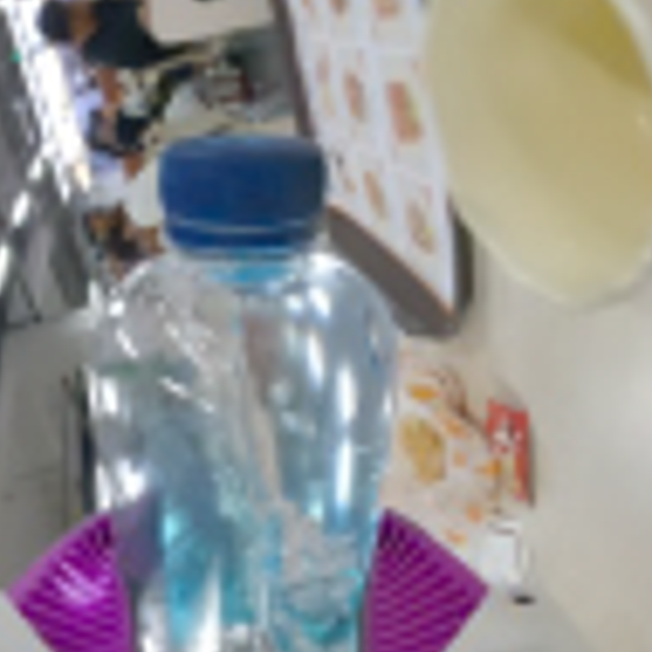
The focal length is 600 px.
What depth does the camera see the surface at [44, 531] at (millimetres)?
5745mm
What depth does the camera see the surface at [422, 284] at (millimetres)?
463mm
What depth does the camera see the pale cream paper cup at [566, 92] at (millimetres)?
151mm
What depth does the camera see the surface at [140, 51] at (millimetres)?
2315mm
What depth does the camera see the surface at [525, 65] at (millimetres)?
149mm
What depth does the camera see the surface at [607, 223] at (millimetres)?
138mm
